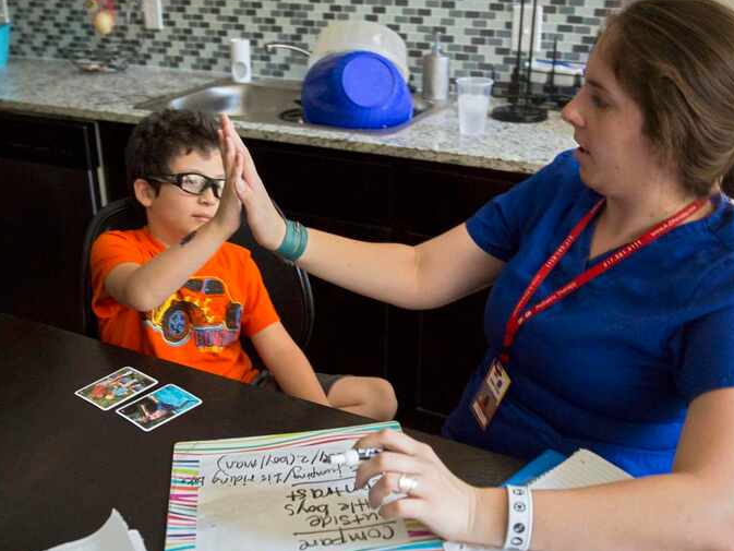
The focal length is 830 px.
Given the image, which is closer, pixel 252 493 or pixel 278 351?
pixel 252 493

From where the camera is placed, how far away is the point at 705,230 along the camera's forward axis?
1.15 metres

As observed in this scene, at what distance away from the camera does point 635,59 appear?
1102 mm

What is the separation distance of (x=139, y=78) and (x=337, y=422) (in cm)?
223

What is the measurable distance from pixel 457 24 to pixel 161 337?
161 cm

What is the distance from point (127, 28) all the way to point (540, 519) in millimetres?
2838

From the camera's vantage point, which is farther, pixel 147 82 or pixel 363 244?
pixel 147 82

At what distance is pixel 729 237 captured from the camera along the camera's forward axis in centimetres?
113

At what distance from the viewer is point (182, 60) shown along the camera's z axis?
3.14 m

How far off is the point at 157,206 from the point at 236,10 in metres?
1.65

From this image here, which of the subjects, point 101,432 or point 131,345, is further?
point 131,345

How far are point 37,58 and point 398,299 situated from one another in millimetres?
2514

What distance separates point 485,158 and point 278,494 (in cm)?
128

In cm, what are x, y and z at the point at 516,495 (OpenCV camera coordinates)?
(16, 24, 89)

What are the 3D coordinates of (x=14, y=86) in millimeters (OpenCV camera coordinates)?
(-1200, -643, 2833)

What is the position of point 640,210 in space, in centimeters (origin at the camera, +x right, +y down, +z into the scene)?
(40, -10, 121)

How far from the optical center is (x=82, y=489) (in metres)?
1.00

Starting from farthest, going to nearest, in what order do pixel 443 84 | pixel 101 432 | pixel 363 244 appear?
1. pixel 443 84
2. pixel 363 244
3. pixel 101 432

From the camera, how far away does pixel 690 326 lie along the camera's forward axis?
1068 mm

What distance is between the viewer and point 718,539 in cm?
88

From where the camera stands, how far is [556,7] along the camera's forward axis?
251 cm

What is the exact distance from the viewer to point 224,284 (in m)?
1.58

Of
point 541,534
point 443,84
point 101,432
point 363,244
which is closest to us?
point 541,534
